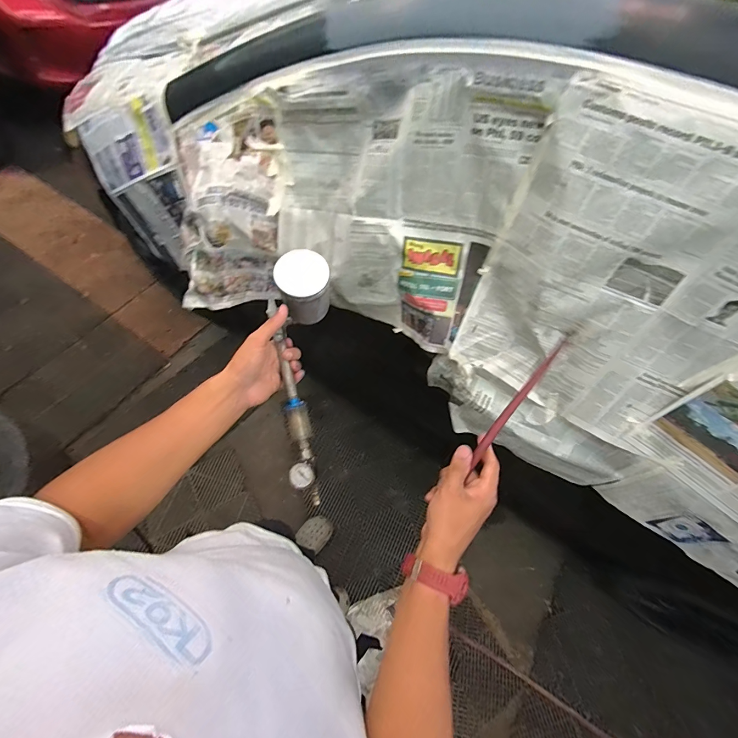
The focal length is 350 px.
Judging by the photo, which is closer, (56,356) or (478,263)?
(478,263)

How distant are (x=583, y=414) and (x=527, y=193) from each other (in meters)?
0.462

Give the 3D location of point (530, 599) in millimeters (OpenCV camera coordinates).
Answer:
(635, 907, 1387)

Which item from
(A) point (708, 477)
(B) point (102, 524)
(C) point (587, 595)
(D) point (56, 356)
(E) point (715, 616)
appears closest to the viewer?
(B) point (102, 524)

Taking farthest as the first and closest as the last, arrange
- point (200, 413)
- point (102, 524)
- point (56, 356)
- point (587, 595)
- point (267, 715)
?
1. point (56, 356)
2. point (587, 595)
3. point (200, 413)
4. point (102, 524)
5. point (267, 715)

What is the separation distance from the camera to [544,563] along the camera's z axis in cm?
144.3

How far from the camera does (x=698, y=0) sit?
0.470 metres

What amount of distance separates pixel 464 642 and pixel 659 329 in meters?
1.280

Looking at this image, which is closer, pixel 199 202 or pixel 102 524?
pixel 102 524

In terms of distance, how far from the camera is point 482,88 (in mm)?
555

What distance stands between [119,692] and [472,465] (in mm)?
394

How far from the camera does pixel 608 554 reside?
137.6 cm

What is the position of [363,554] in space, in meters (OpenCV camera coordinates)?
(-0.021, 0.741, 1.407)

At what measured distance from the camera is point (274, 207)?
2.712ft

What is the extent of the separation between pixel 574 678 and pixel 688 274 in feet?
4.934

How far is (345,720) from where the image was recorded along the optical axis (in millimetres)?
332

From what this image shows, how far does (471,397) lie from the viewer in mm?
807

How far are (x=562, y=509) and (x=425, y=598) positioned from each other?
132.1 centimetres

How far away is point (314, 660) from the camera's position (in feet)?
1.148

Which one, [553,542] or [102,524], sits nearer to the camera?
[102,524]

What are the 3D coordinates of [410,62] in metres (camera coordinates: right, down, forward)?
(0.069, -0.511, 0.588)

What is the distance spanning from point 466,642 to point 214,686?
1.418 meters

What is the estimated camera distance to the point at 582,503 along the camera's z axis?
55.70 inches
